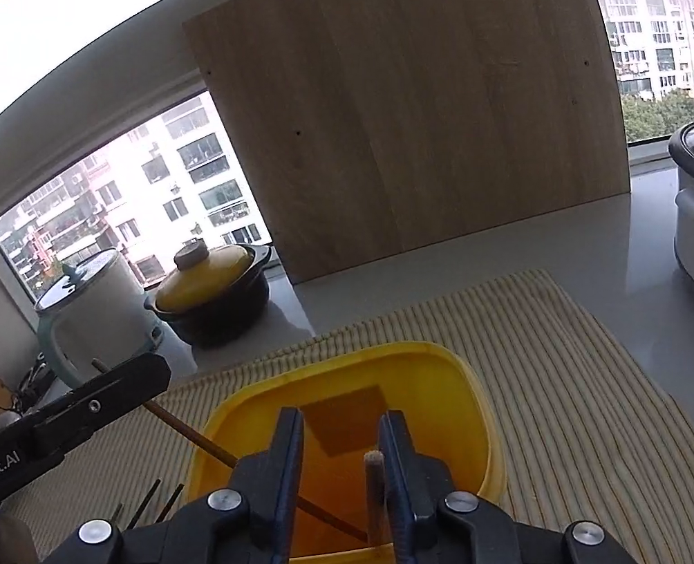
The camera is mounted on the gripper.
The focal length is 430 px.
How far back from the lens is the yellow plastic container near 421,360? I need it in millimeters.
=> 216 mm
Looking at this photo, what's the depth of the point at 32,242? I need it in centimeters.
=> 69.3 cm
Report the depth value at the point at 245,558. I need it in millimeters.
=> 65 mm
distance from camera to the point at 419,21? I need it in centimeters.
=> 45.5 cm
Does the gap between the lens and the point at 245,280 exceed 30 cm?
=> yes
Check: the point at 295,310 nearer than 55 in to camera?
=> yes
